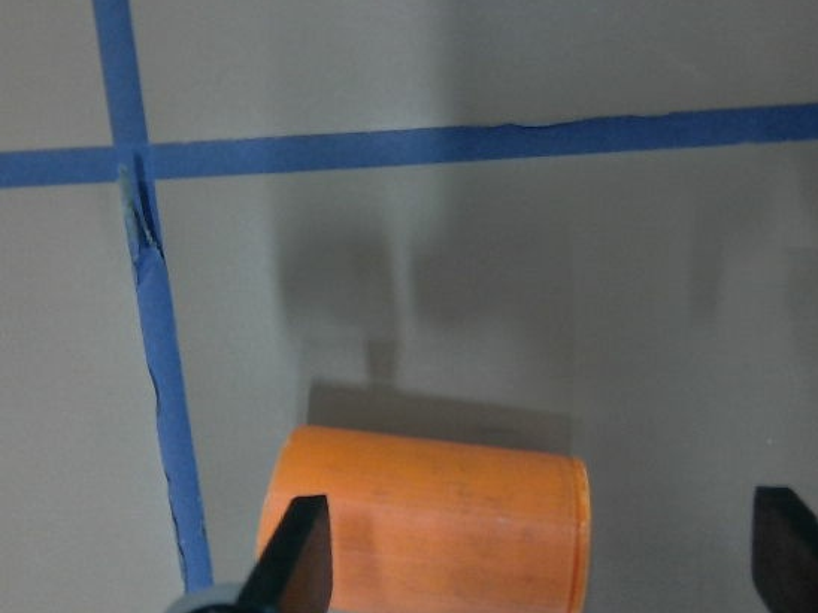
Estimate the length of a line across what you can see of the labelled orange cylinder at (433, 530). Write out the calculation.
True span ≈ 8.1 cm
Opposite edges: (263, 510), (589, 549)
Span in the image = √((589 − 263)² + (549 − 510)²) = 328 px
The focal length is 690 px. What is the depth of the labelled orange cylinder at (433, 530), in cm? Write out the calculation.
Distance from the camera = focal length × true span / span in the image = 690 × 8.1 / 328 = 17.0 cm
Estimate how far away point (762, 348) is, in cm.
20.2
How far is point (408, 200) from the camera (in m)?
0.20
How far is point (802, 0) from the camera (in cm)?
18.4
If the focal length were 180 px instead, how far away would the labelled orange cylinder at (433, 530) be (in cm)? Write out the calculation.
Distance from the camera = focal length × true span / span in the image = 180 × 8.1 / 328 = 4.4 cm
